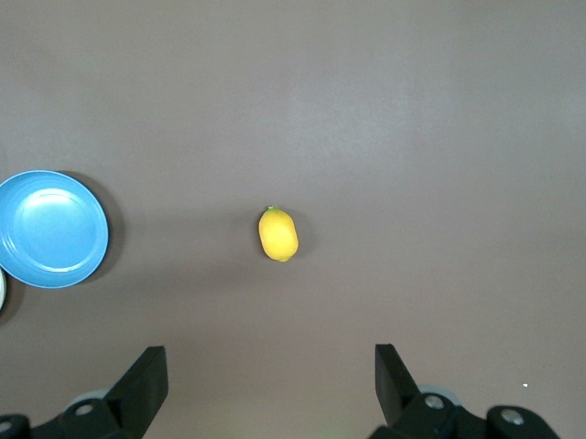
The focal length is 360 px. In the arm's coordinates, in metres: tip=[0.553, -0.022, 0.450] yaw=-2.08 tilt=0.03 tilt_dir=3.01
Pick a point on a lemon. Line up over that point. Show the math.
Lemon: at (277, 232)
Spot straight below the gripper: (283, 223)
Gap right in the picture ≈ -0.008 m
Gap up in the picture ≈ -0.014 m
Picture right, in the arm's axes = (cos(yaw), sin(yaw)) = (cos(-2.08), sin(-2.08)) = (-0.487, -0.873)
Picture up, in the arm's axes = (-sin(yaw), cos(yaw)) = (0.873, -0.487)
Move = gap right · picture right + gap up · picture up = -0.008 · (-0.487, -0.873) + (-0.014) · (0.873, -0.487) = (-0.008, 0.014) m
Goal = tip + move = (0.553, -0.022) + (-0.008, 0.014) = (0.545, -0.008) m
Length of the move = √((-0.008)² + 0.014²) = 0.016 m
Already lined up (within 0.02 m)? 0.016 < 0.02, so yes
